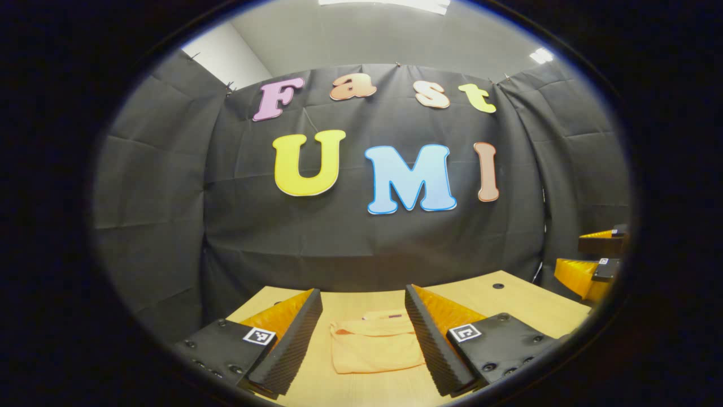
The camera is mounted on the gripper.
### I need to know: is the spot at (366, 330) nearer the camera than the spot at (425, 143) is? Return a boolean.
true

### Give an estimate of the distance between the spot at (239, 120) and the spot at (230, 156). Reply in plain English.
As the crow flies, the spot at (239, 120) to the spot at (230, 156) is 24.8 cm.

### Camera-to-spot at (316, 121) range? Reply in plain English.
The camera is separated from the spot at (316, 121) by 70.5 cm.

